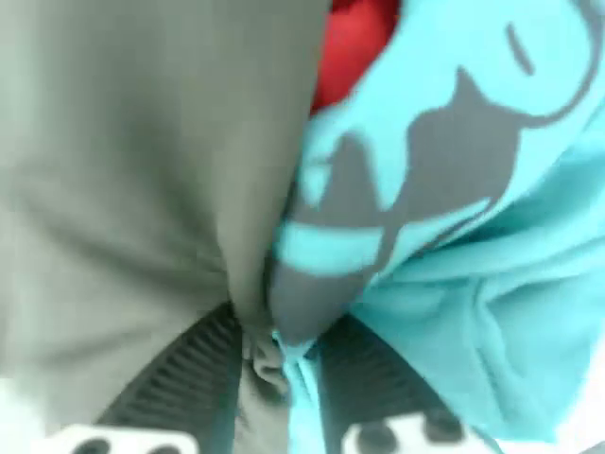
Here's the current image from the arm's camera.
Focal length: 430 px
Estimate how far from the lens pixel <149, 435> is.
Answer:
0.08 m
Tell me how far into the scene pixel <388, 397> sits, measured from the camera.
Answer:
0.09 m
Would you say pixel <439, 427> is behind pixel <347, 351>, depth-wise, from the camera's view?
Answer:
no
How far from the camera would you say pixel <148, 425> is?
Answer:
0.08 m
